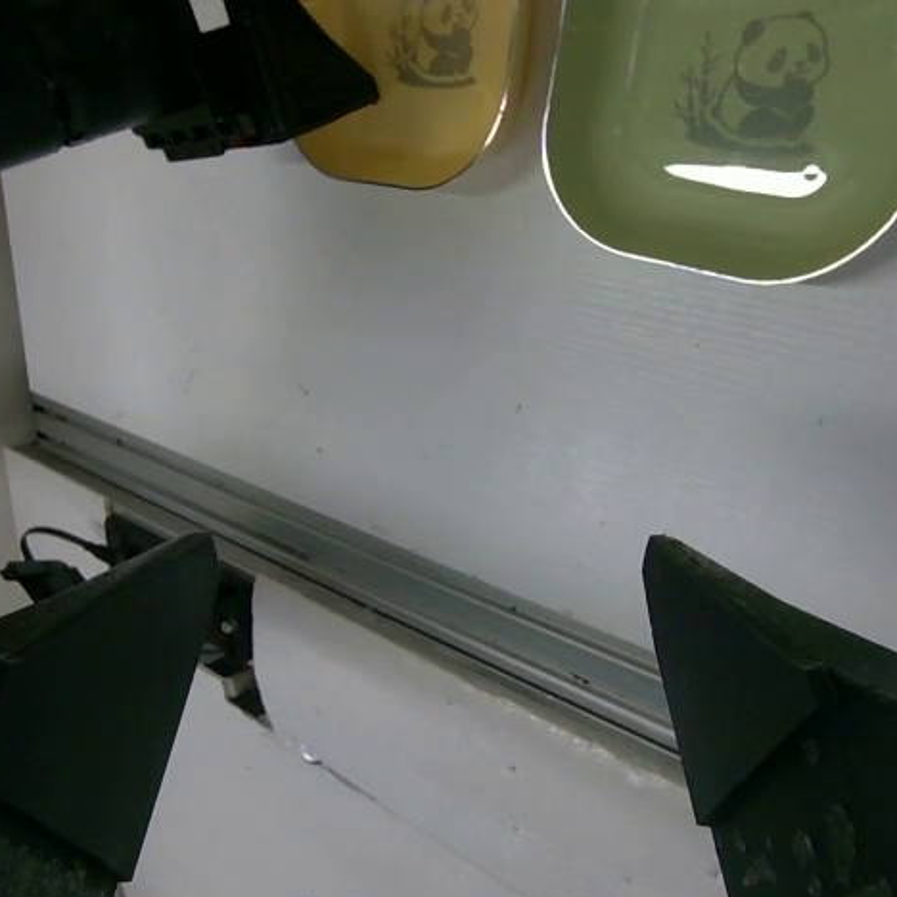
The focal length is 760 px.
<question>To tow the green plate at (735, 138) closer to the centre of the photo, which side of it should the rope be tied to, right or left?
(1) left
(2) right</question>
<answer>1</answer>
<question>Which side of the green plate at (735, 138) would you tap to send it away from the middle of the picture, right or left?
(1) left
(2) right</question>
<answer>1</answer>
